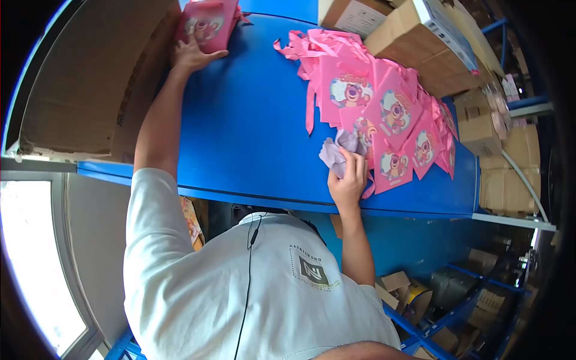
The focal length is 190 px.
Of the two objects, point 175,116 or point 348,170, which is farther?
point 348,170

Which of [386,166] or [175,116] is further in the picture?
[386,166]

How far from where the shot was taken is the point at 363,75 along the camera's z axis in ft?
1.21

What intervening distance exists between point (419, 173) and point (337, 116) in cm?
35.5

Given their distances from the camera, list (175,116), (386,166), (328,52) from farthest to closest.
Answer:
1. (386,166)
2. (328,52)
3. (175,116)

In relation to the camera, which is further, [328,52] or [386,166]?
[386,166]

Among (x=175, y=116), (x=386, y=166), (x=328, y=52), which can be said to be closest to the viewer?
(x=175, y=116)

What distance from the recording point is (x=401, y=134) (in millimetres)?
424

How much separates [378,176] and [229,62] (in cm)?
50.9

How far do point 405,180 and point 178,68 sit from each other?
0.68m

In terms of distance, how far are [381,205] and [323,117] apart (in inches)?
12.26

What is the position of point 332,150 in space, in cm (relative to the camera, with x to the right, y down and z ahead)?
(11.7, -7.8, 41.9)

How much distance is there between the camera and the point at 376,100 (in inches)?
14.60

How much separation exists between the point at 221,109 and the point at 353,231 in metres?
0.43

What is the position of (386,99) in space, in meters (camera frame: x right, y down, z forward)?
(0.259, -0.208, 0.371)

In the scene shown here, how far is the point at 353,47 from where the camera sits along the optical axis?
35.7 centimetres

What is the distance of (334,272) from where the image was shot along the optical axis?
0.29 meters

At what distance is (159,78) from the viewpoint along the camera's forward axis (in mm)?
375

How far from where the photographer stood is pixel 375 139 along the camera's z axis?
1.381ft

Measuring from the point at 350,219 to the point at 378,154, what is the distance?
18.8 cm

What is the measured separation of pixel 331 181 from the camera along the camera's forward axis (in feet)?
1.37

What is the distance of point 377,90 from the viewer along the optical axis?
14.24 inches

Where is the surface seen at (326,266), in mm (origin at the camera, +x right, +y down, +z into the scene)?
(84, 157, 318)
